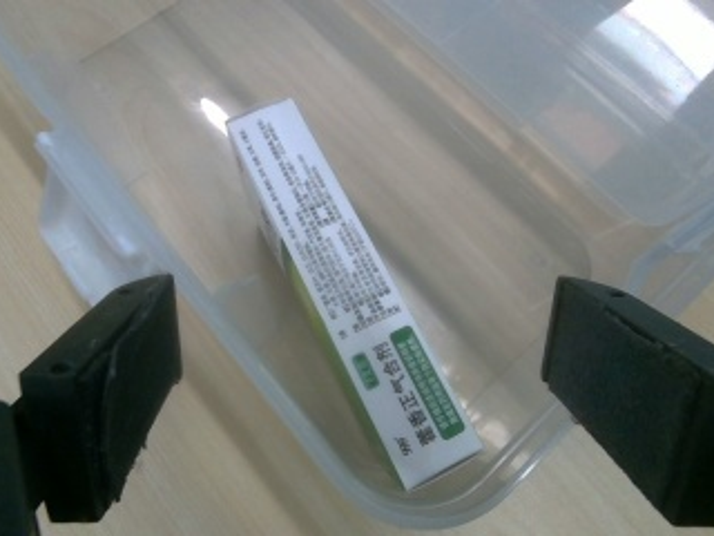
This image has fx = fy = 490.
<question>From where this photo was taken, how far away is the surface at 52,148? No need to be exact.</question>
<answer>Roughly 16 centimeters.</answer>
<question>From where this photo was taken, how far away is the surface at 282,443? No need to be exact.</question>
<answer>Roughly 23 centimeters.</answer>
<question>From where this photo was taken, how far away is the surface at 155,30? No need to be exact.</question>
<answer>Roughly 30 centimeters.</answer>
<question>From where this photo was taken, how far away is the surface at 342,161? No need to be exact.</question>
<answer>Roughly 28 centimeters.</answer>
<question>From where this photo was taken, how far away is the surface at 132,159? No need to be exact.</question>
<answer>Roughly 27 centimeters.</answer>
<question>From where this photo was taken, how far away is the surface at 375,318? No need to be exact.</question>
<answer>Roughly 16 centimeters.</answer>
